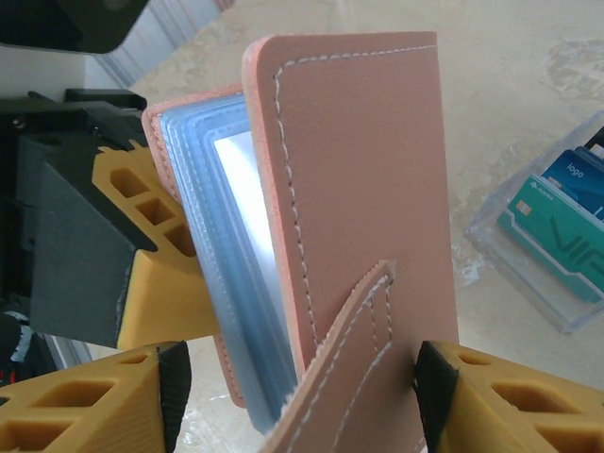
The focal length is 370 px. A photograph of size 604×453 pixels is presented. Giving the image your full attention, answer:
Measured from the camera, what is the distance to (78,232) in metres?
0.10

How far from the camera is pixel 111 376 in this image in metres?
0.07

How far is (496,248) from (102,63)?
0.61 metres

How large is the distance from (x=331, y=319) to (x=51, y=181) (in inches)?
3.03

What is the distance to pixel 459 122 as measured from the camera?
1.235ft

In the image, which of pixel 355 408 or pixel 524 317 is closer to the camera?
pixel 355 408

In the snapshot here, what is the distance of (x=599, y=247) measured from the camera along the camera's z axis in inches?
9.67

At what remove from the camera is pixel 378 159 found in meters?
0.08

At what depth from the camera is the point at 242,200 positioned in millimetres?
90

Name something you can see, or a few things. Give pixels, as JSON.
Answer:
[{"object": "clear case", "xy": [491, 236]}]

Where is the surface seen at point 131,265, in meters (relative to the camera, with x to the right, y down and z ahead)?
(-0.043, 0.010, 0.094)

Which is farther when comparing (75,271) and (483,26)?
(483,26)

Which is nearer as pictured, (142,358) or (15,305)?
(142,358)

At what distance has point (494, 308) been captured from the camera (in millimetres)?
288

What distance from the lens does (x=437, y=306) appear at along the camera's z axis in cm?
11.0

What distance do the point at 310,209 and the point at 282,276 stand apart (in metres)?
0.01

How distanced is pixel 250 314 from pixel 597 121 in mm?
306

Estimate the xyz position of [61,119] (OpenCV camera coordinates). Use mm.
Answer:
(-71, -31, 110)
